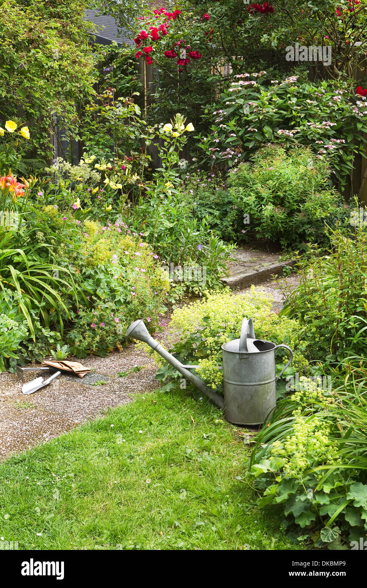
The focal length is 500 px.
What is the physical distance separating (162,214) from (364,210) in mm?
2870

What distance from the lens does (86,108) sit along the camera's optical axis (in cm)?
650

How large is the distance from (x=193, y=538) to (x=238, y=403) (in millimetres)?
904

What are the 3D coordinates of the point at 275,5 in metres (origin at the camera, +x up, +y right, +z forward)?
(4.25, 1.36, 7.41)

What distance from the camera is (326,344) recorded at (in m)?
3.01

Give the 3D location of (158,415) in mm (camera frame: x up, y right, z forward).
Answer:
(-726, -151, 3010)

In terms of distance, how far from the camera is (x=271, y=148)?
22.1ft

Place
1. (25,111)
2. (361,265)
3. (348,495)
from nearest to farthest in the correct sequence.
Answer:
(348,495)
(361,265)
(25,111)

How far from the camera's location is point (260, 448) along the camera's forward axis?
2490 mm

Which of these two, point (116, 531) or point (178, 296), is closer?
point (116, 531)

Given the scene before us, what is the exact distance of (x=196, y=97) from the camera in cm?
801

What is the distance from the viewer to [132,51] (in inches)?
325

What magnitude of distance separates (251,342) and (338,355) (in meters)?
0.56

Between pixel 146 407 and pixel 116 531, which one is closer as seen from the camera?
pixel 116 531

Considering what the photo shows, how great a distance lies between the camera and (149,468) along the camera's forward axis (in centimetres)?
251

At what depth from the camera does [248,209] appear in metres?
6.29

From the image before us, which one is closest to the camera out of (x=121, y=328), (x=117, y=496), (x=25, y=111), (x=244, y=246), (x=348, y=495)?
(x=348, y=495)

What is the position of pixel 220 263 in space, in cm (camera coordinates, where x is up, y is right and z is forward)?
(32, 39, 539)

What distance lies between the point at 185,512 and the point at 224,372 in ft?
2.82

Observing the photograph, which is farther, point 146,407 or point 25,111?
point 25,111

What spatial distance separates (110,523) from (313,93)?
21.2 feet

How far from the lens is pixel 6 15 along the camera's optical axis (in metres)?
4.61

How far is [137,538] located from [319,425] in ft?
2.98
